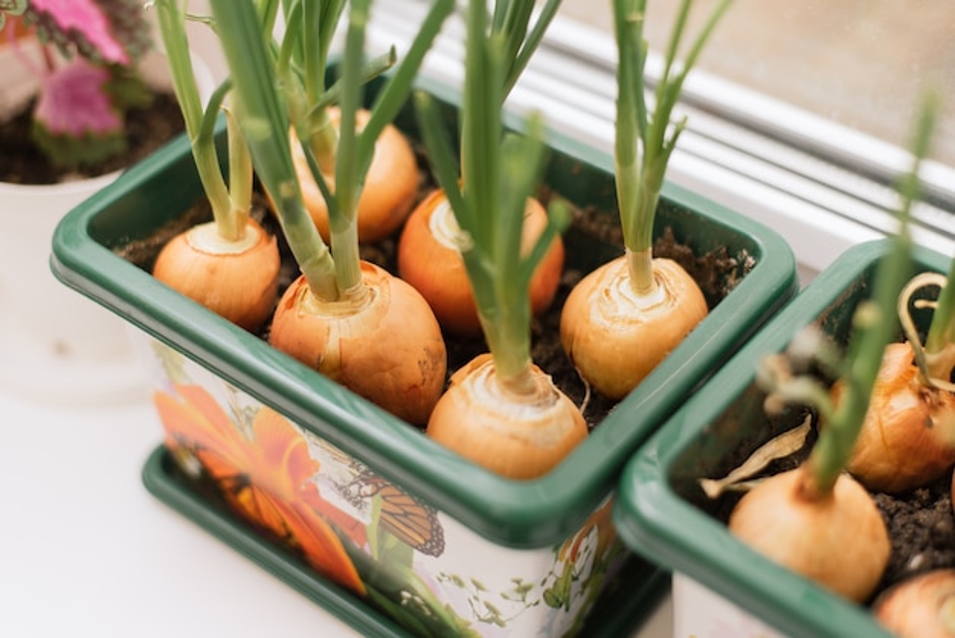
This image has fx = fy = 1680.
> Is the gap between the camera and the green shoot located at (864, 338) smaller than 10 inches? (yes/no)
No.
> Please determine how far apart the green plastic rim located at (369, 422) and the sprouting onion located at (821, 487) are.
7.3 inches.
> What is the depth value of the sprouting onion located at (821, 487)?
26.3 inches.
> Work out how far the green plastic rim located at (369, 422) is from the camera's viewpoint.
27.6 inches.
> Roughly how much farther back than the surface at (737, 241) is the surface at (90, 360)?
7.6 inches.
> What's the depth of the surface at (694, 360) in this frame?
28.8 inches.
> Work out how far the surface at (777, 61) is from the camera's viewpoint.
37.8 inches.
